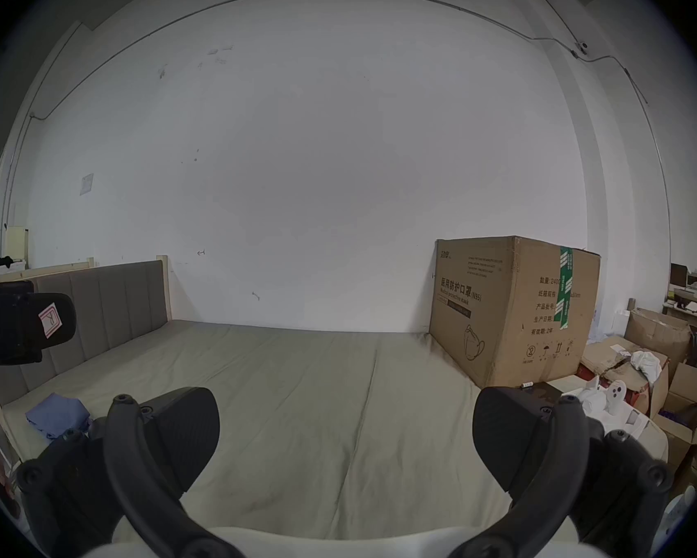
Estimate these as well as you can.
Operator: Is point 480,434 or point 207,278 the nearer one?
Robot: point 480,434
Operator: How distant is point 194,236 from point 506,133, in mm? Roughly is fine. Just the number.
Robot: 1974
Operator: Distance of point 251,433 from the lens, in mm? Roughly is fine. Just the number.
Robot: 419
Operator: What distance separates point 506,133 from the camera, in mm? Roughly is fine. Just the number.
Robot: 1061
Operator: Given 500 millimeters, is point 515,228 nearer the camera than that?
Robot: No.
